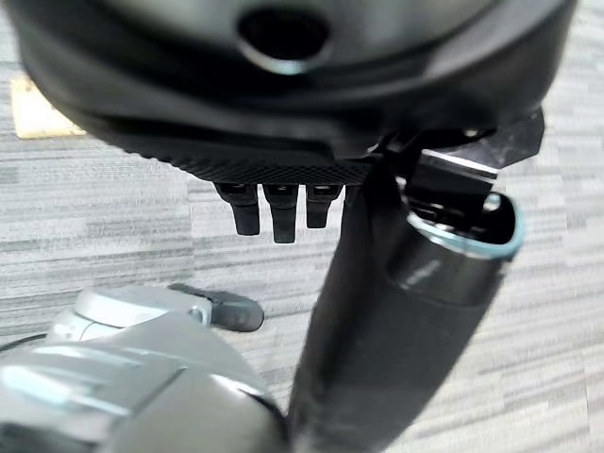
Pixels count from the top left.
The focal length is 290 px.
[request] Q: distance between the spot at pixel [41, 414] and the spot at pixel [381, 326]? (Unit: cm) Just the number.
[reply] 13.8
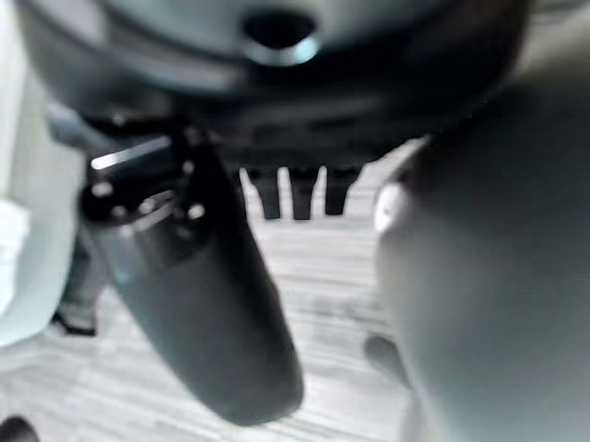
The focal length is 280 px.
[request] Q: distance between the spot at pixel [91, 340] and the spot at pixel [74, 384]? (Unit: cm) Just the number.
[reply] 16.9
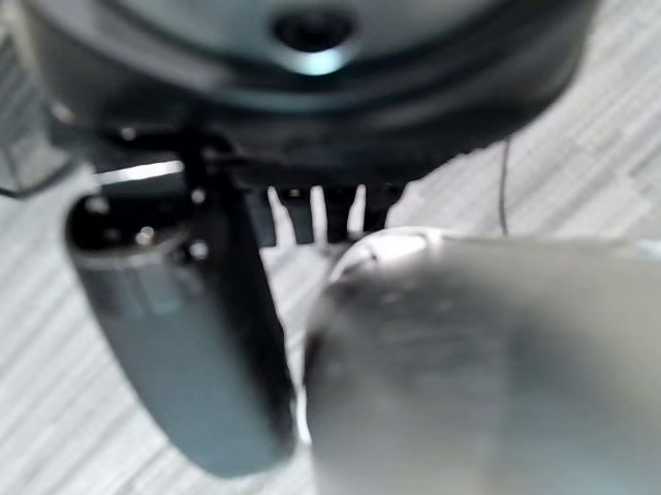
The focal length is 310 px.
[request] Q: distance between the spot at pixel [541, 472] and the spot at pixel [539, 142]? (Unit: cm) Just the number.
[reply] 69.7
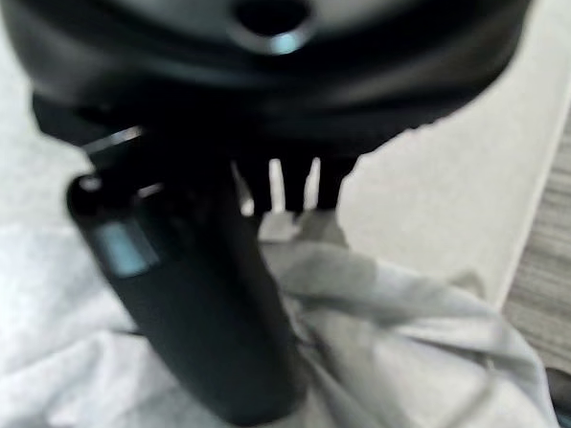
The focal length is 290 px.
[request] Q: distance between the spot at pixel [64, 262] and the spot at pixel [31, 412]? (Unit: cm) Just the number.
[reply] 5.2
